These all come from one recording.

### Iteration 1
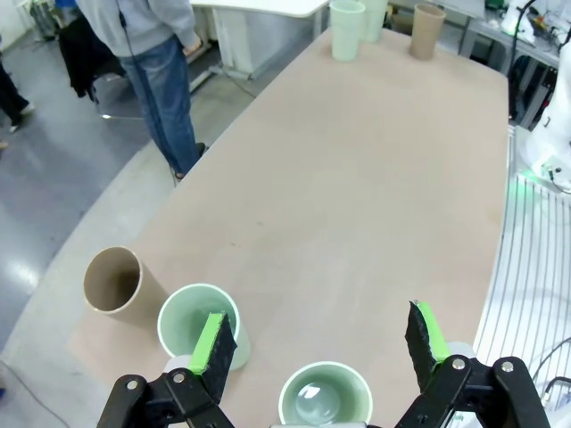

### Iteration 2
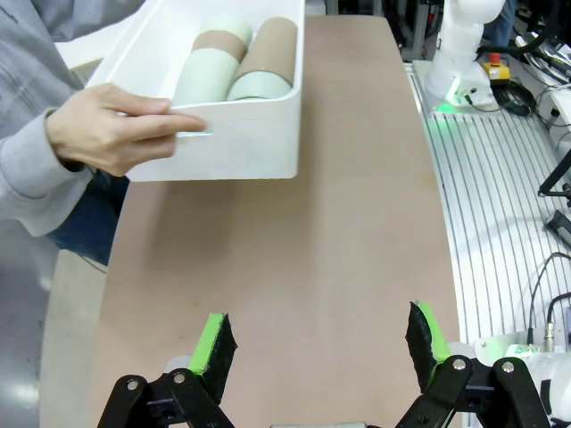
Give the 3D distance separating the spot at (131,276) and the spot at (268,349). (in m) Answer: 0.276
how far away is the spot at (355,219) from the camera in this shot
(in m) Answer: 0.529
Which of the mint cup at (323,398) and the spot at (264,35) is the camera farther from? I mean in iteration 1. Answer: spot at (264,35)
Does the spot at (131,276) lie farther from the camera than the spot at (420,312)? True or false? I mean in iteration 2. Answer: true
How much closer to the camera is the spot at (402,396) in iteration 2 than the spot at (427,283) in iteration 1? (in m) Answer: 0.091
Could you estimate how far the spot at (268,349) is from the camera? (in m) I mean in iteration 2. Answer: 0.452
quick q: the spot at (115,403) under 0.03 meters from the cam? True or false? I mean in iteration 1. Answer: false
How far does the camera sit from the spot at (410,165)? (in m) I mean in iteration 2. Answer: 0.567
